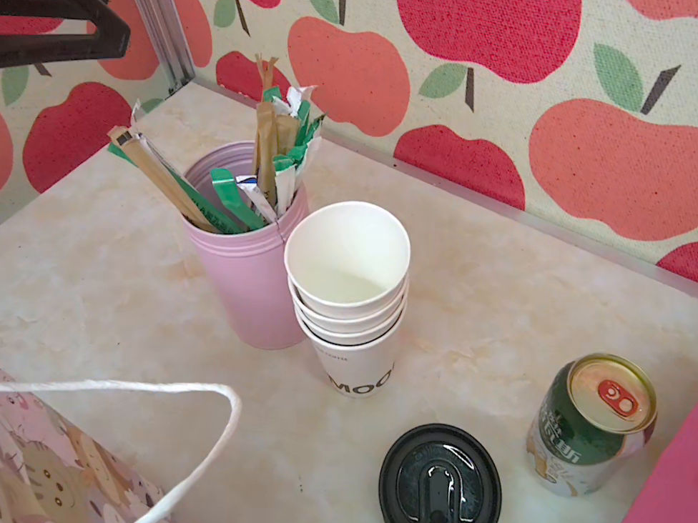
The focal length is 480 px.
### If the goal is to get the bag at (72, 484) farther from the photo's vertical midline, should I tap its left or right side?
right

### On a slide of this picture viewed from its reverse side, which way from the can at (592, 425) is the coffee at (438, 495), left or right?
right

